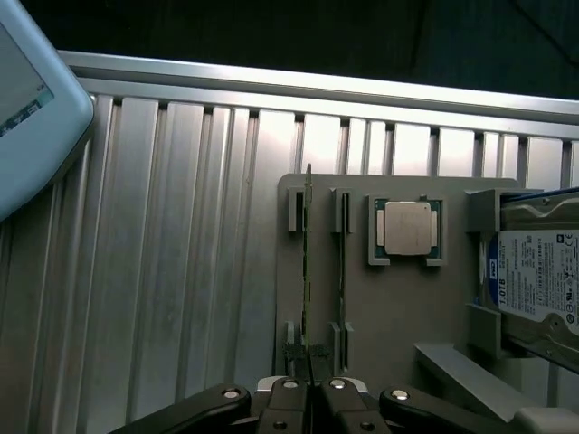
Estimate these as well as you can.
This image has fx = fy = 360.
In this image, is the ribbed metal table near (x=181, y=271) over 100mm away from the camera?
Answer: yes
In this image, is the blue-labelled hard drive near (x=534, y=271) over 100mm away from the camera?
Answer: yes
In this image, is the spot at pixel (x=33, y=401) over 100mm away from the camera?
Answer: yes
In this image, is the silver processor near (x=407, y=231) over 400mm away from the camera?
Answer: no
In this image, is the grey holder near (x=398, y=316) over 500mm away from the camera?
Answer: no
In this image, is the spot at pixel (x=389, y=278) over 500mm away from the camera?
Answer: no
